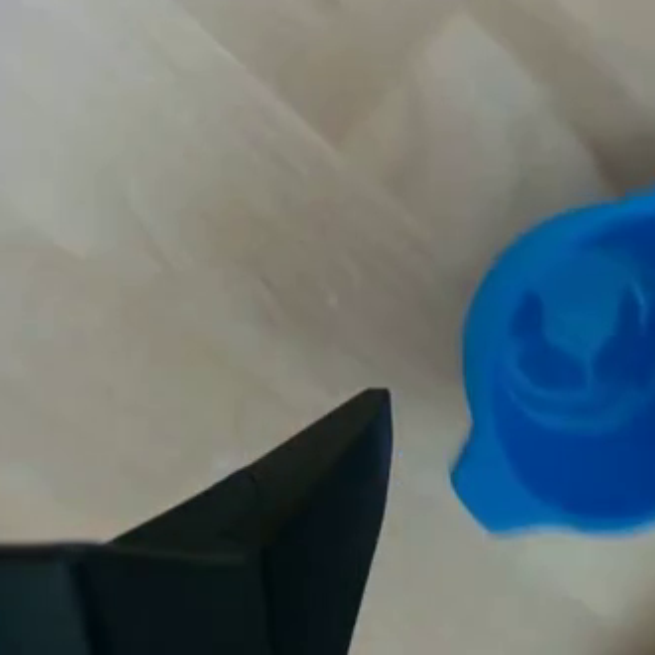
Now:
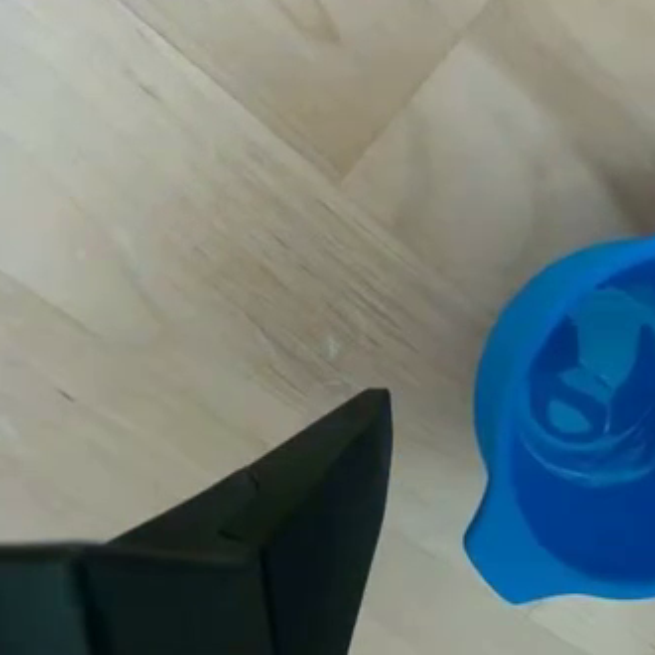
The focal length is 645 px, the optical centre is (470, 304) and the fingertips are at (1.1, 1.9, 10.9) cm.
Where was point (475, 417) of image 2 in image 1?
[463, 369]
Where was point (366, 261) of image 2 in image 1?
[363, 219]
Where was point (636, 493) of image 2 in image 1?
[614, 440]
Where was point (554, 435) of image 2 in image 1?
[537, 385]
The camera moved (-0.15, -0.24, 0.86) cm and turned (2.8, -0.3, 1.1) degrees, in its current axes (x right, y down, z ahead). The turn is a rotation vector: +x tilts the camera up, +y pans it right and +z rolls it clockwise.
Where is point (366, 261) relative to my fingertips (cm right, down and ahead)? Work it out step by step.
Same point in image 1: (363, 219)
Lens distortion: small, but there's too little parallax to triangulate reliably
Estimated depth: about 12.0 cm
Right of the camera = (x - centre x) * depth / focal length = (366 - 470) * 12.0 / 645 = -1.9 cm
Down from the camera = (y - centre y) * depth / focal length = (261 - 304) * 12.0 / 645 = -0.8 cm
Offset = (right, down, depth) - fingertips = (-1.9, -0.8, 12.0) - (1.1, 1.9, 10.9) = (-3.0, -2.7, 1.1) cm
Would the fingertips close on that exact spot? no
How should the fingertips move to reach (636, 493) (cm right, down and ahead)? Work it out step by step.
Same point in image 1: (614, 440)
Lens distortion: small
Without the rotation = (614, 440) rotated by (-2.8, 0.3, -1.1) degrees = (622, 471)
Disparity in y = 471 - 493 = -22 px
Pixels from centre = 471 - 304 = 167 px
Depth = (focal length * move down - pixels from centre * move ahead) / disparity = (645 * (-0.24) - 167 * 0.86) / (-22) = (-154.8 - 143.62) / (-22) = -298.42 / (-22) = 13.6 cm
Right of the camera = (x - centre x) * depth / focal length = (636 - 470) * 13.6 / 645 = 3.5 cm
Down from the camera = (y - centre y) * depth / focal length = (493 - 304) * 13.6 / 645 = 4.0 cm
Offset = (right, down, depth) - fingertips = (3.5, 4.0, 13.6) - (1.1, 1.9, 10.9) = (2.4, 2.1, 2.7) cm
Would the fingertips close on that exact spot? no
